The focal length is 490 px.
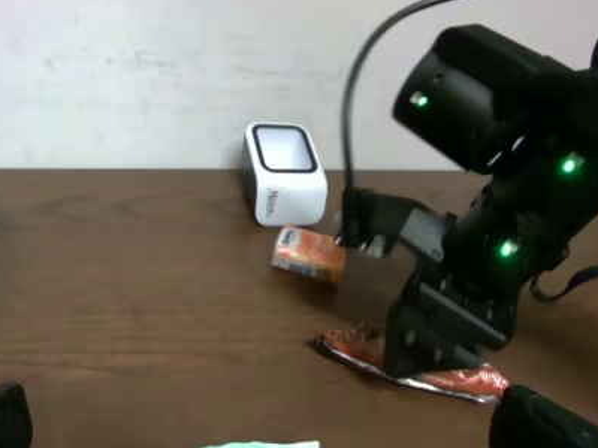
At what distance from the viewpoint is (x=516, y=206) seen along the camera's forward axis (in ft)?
0.938

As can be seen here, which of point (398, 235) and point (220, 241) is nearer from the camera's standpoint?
point (398, 235)

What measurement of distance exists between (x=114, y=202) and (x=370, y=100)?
1.264 ft

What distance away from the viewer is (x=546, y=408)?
84 millimetres

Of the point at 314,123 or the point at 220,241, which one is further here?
the point at 314,123

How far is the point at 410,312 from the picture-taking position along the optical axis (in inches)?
12.95

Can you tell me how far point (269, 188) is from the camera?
0.560 metres

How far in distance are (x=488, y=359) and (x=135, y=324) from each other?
331mm

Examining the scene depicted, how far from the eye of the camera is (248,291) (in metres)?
0.487

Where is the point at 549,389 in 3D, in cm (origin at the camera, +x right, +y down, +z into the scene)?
(22.8, 15.1, 45.6)

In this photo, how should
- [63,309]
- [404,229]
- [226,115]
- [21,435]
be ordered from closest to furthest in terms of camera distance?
[21,435] < [404,229] < [63,309] < [226,115]

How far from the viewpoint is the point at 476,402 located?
0.424 m

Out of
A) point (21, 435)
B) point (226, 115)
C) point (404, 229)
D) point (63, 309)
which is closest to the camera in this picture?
point (21, 435)

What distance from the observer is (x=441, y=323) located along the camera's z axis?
1.046 feet

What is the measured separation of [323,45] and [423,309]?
0.441 metres

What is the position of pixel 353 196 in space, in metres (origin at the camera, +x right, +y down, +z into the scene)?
(0.038, -0.019, 0.350)

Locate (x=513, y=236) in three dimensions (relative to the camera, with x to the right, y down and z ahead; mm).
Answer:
(124, 8, 293)

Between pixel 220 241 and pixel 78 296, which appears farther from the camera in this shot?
pixel 220 241

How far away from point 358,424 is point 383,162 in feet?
1.587

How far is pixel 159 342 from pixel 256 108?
372 mm

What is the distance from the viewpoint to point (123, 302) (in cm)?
43.7

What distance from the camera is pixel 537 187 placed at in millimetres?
276

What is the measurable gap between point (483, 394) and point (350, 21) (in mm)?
475
